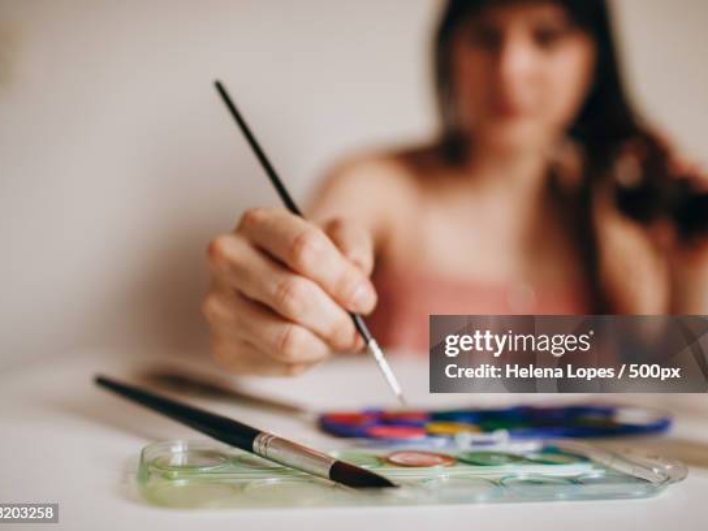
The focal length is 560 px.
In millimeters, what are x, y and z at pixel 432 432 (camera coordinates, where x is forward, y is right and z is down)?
(313, 44, 94)

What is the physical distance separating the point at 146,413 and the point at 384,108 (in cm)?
51

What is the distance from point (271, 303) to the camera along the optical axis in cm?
35

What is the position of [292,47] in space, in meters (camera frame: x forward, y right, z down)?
(0.71, -0.08, -0.28)

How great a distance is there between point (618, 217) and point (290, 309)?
602 millimetres

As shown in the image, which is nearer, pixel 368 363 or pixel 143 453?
pixel 143 453

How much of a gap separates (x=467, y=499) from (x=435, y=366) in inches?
4.9

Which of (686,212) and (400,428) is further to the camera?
(686,212)

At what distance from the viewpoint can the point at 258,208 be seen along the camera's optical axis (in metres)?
0.37

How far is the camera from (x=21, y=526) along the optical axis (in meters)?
0.21

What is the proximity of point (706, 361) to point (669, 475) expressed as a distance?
0.12 m

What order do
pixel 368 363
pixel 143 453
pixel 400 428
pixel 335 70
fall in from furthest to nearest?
pixel 335 70, pixel 368 363, pixel 400 428, pixel 143 453

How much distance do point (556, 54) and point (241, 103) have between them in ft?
1.37

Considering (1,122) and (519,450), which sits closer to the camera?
(519,450)

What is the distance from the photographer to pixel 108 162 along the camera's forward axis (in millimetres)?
663

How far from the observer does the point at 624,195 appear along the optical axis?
2.56 ft

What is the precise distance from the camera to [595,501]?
9.4 inches

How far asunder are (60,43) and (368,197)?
1.31ft

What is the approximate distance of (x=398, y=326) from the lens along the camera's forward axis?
0.71m

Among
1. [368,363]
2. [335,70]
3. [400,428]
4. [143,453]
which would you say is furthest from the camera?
[335,70]

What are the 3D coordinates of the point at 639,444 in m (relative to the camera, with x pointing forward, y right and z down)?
(0.32, 0.17, 0.10)

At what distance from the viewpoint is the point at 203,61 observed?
0.69 metres

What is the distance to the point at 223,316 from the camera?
39 cm
